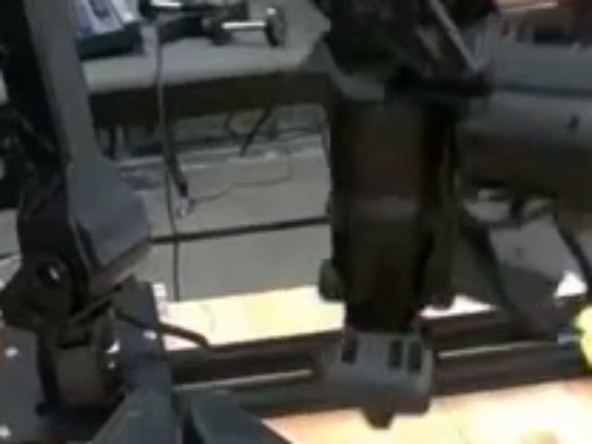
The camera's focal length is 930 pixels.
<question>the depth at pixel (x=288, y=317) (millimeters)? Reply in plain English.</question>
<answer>761 mm.</answer>
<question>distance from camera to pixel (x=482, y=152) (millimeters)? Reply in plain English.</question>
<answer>Close to 425 mm.</answer>
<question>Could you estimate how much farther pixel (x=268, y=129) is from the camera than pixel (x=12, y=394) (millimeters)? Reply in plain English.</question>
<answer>Looks like 3104 mm.</answer>
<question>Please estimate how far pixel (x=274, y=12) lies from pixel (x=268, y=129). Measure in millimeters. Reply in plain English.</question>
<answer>They're about 2659 mm apart.</answer>
